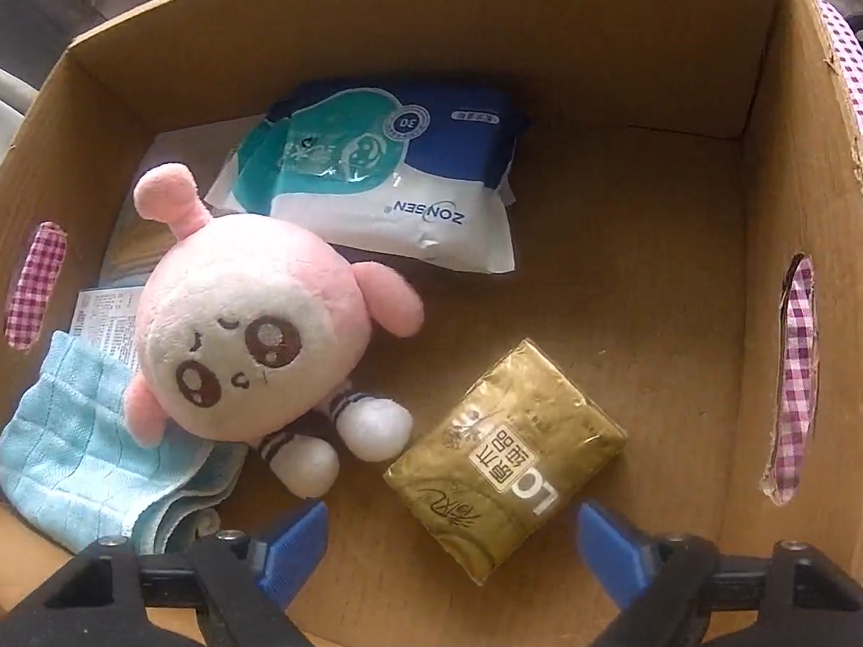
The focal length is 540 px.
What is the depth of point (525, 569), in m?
0.206
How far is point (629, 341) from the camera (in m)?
0.213
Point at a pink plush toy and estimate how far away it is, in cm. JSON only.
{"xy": [254, 321], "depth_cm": 18.6}
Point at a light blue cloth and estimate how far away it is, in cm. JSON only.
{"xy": [71, 466], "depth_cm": 23.4}
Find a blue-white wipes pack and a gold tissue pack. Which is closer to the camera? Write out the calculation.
Blue-white wipes pack: at (401, 166), depth ≈ 21.3 cm
Gold tissue pack: at (525, 438), depth ≈ 18.4 cm
Depths: 18.4 < 21.3
Answer: gold tissue pack
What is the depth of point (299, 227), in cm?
20.3
